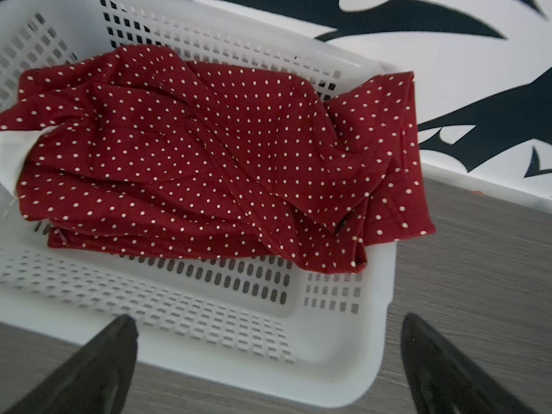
In image terms, the vertical direction the white perforated basket at (253, 324) must move to reach the cloth at (193, 159) is up.
For the cloth at (193, 159) to be centred across the width of the image, it must move to the right.
